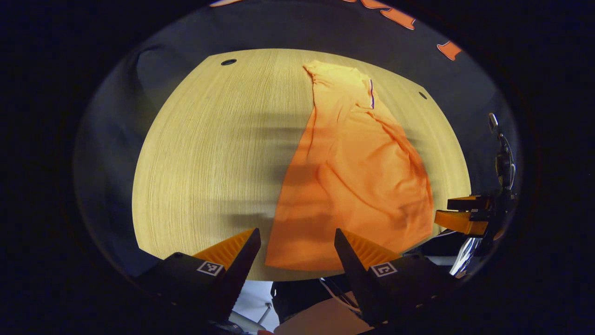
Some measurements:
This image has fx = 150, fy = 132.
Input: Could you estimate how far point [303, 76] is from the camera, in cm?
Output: ~31.8 centimeters
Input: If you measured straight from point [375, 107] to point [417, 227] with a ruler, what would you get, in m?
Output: ~0.317 meters
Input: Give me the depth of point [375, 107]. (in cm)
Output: ~28.9 centimeters
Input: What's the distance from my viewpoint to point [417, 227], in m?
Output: ~0.201 meters
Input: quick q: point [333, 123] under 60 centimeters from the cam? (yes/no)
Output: yes
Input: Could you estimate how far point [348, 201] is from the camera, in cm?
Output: ~21.8 centimeters
